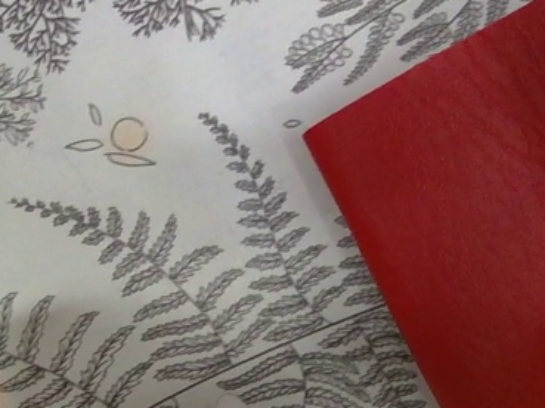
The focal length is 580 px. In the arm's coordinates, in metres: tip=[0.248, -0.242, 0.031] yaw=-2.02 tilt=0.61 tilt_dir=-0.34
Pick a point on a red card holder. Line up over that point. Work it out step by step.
Red card holder: pixel (525, 185)
Where the gripper would land: (286, 352)
Error right in the image ≈ 0.041 m
Error up in the image ≈ 0.030 m
Image right, in the arm's axes = (cos(yaw), sin(yaw)) = (cos(-2.02), sin(-2.02)) = (-0.434, -0.901)
Image up, in the arm's axes = (-sin(yaw), cos(yaw)) = (0.901, -0.434)
Move = error right × image right + error up × image up = 0.041 × (-0.434, -0.901) + 0.030 × (0.901, -0.434) = (0.009, -0.050) m
Goal = tip + move = (0.248, -0.242) + (0.009, -0.050) = (0.257, -0.292) m
Distance to move = √(0.009² + (-0.050)²) = 0.051 m
Lined up before moving (within 0.02 m)? 0.051 ≥ 0.02, so no
